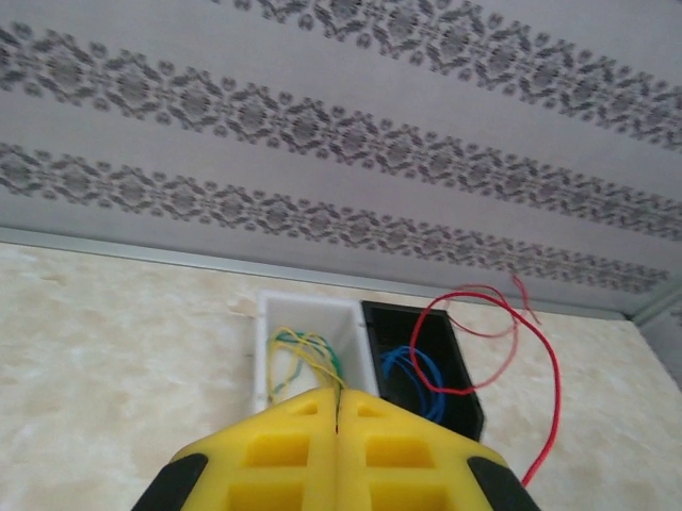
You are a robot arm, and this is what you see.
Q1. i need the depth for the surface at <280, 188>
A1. About 531mm from the camera.

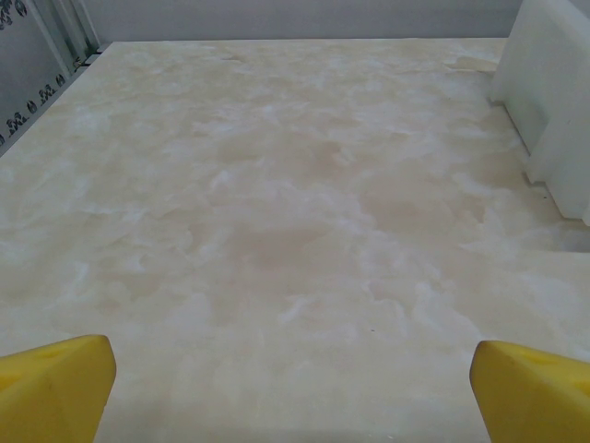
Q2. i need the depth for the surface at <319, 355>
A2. About 157mm from the camera.

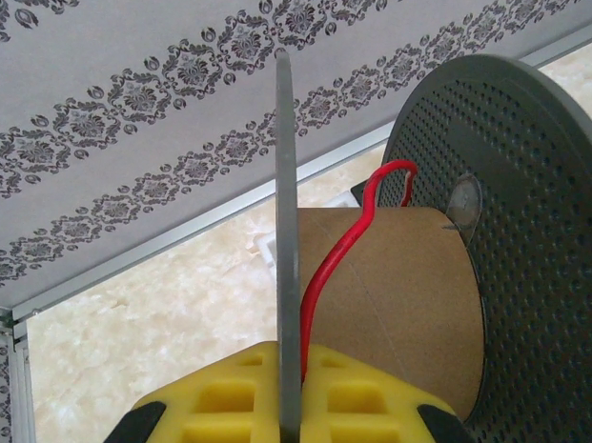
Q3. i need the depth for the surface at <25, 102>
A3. About 328mm from the camera.

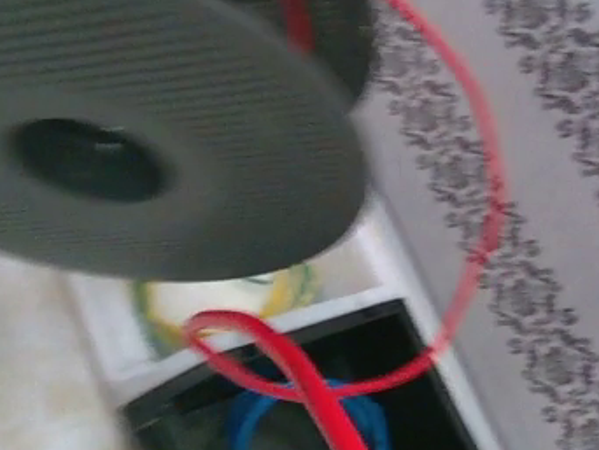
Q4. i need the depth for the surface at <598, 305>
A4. About 478mm from the camera.

